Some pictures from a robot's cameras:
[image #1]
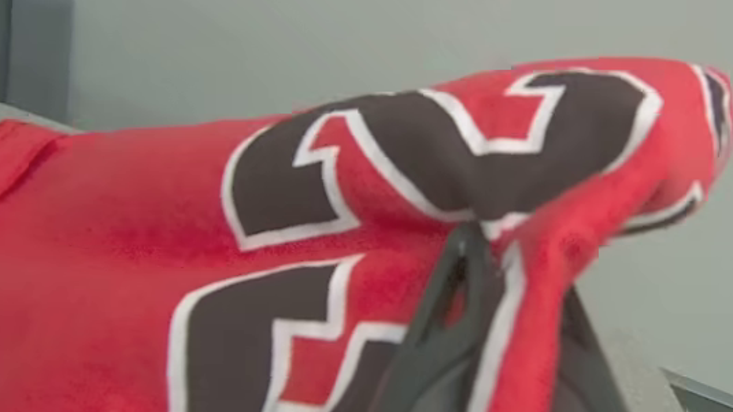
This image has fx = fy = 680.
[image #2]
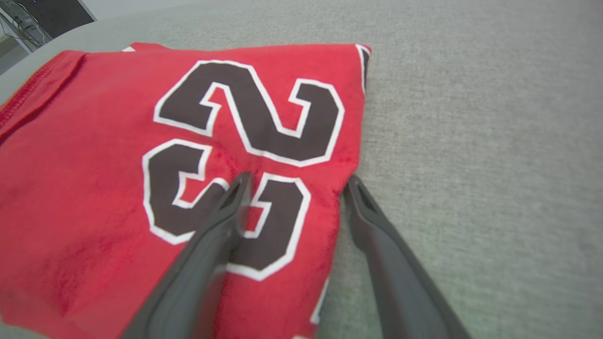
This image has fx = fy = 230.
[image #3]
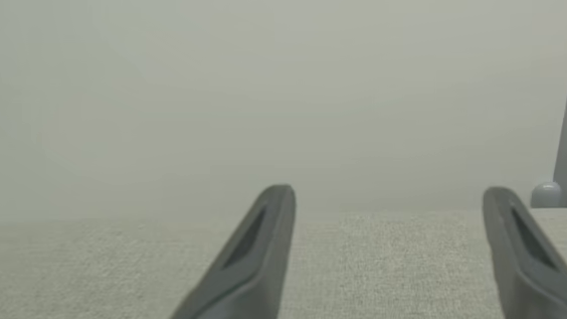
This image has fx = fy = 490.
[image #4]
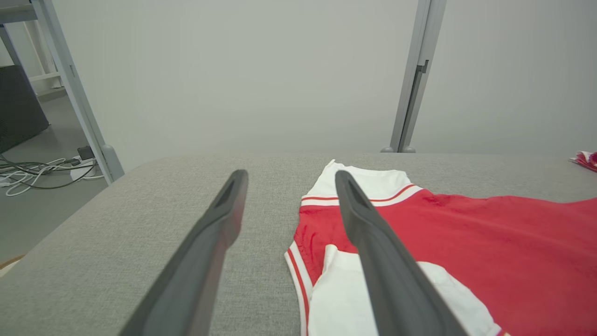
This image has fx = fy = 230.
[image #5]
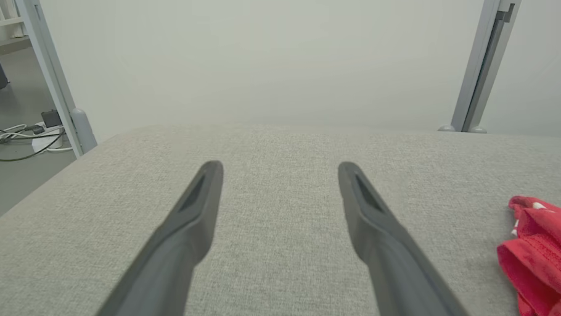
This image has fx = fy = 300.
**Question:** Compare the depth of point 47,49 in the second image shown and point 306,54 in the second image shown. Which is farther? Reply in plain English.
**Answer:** Point 47,49 in the second image shown is further.

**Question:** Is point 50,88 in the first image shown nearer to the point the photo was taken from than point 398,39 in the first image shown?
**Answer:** Nope.

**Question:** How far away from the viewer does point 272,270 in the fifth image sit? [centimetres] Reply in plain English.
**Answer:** Roughly 22.2 cm from the viewpoint.

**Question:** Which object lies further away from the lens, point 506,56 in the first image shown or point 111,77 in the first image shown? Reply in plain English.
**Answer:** I think point 111,77 in the first image shown.

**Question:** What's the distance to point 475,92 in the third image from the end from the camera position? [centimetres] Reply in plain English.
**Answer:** About 58.4 cm from the camera.

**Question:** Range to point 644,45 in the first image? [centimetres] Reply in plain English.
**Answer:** About 48.6 cm from the camera.

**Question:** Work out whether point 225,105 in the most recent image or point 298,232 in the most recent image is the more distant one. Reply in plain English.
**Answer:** Point 225,105 in the most recent image is the more distant one.

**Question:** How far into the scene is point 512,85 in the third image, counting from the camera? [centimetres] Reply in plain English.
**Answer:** I'd estimate 57.2 cm.

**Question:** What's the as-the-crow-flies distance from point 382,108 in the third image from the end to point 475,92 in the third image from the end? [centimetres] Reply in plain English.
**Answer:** I get 11.8 cm.

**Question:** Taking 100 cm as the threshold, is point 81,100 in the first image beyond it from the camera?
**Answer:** Nope.

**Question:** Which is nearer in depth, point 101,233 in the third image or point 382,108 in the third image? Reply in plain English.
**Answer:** Point 101,233 in the third image, I think.

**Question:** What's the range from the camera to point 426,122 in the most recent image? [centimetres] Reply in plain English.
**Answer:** Its depth is about 71.4 cm.

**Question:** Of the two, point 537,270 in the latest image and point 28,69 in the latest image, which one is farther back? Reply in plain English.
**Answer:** Point 28,69 in the latest image is deeper.

